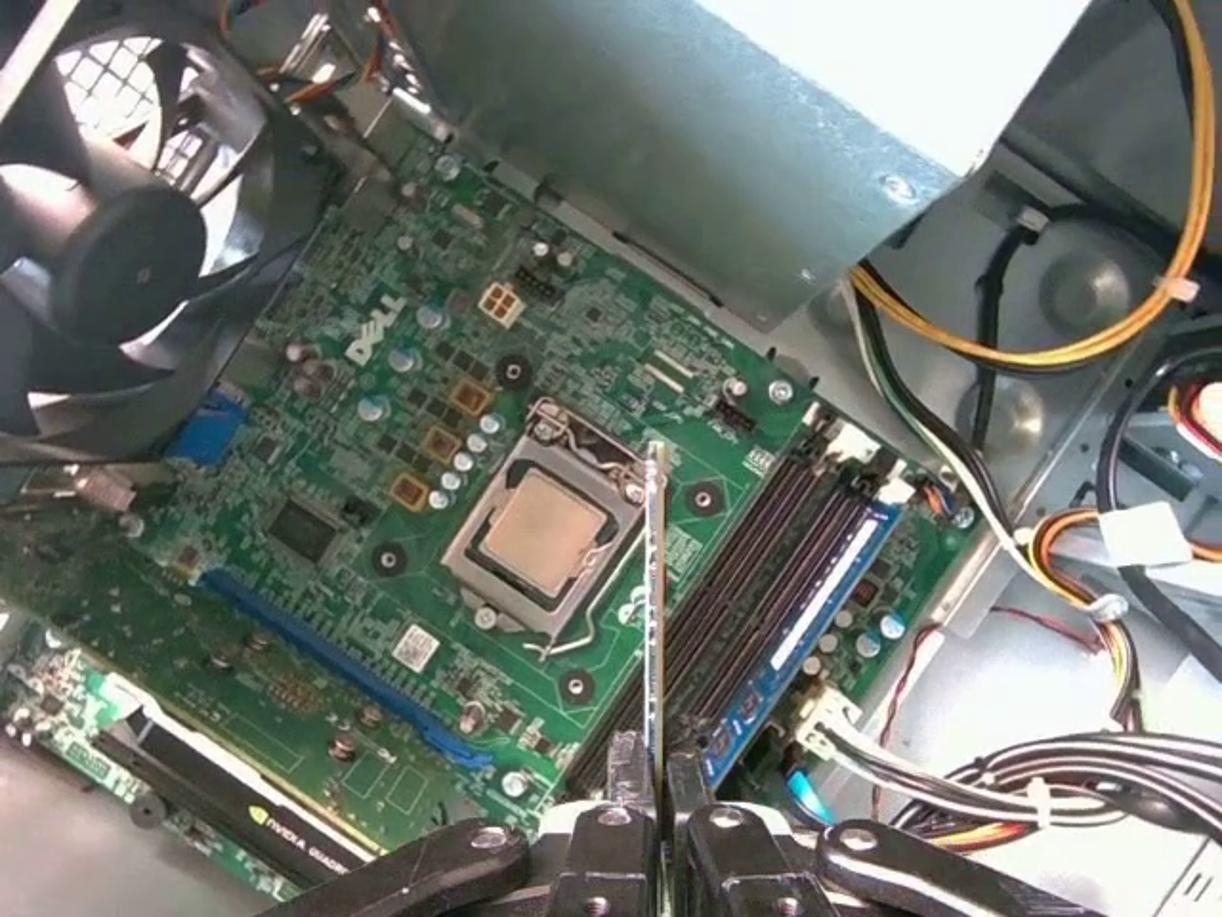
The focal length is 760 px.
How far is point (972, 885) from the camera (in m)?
0.09
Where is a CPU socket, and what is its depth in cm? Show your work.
Pixel: (539, 533)
Endpoints: (500, 610), (605, 434)
Size in pixels = sqrt((605 - 500)^2 + (610 - 434)^2) = 205 px
Real size: about 6.7 cm
Distance from the camera = focal length * real size / size in pixels = 760 * 6.7 / 205 = 24.8 cm
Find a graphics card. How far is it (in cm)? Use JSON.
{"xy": [251, 791], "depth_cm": 18.3}
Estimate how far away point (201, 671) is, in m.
0.20
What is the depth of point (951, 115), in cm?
10.7
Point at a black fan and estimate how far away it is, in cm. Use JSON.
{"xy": [115, 230], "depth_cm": 14.1}
